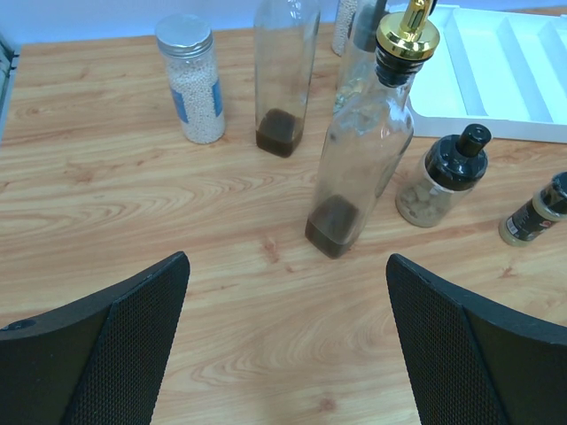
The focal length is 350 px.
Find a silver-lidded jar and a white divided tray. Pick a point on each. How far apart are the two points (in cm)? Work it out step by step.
Silver-lidded jar: at (183, 35), depth ~ 35.2 cm
White divided tray: at (494, 74), depth ~ 57.3 cm
Difference in the image plane ~ 45.6 cm
Depth difference = 57.3 - 35.2 = 22.1 cm
Total distance = sqrt(difference in the image plane**2 + depth difference**2) = sqrt(45.6**2 + 22.1**2) = 50.7 cm
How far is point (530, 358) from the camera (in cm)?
6.1
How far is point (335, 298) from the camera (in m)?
0.382
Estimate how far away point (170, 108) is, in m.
0.501
